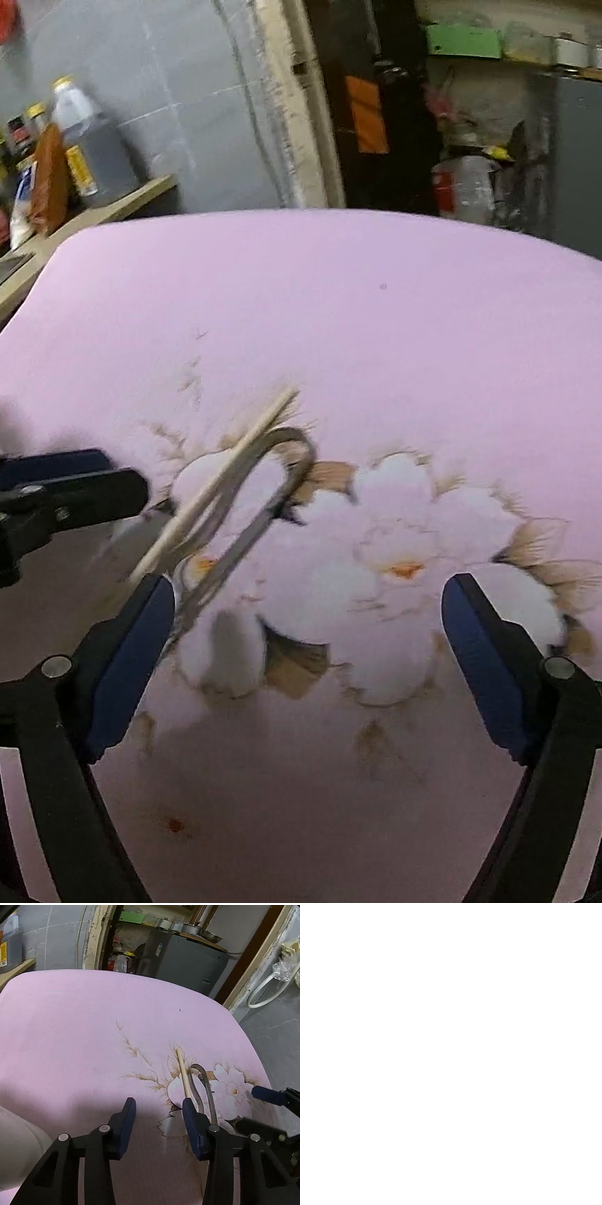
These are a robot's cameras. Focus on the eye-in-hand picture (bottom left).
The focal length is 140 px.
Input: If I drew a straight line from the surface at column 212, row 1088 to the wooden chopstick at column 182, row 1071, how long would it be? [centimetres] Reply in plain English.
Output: The real-world distance between the surface at column 212, row 1088 and the wooden chopstick at column 182, row 1071 is approximately 4.4 cm.
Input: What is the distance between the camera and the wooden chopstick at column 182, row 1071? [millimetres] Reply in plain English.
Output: Relative to the camera, the wooden chopstick at column 182, row 1071 sits at a depth of 163 mm.
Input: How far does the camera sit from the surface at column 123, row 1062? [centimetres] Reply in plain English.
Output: From where the picture was taken, the surface at column 123, row 1062 is about 14.9 cm away.
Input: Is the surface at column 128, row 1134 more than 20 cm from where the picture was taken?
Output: No.
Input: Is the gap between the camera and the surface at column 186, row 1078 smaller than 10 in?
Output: Yes.
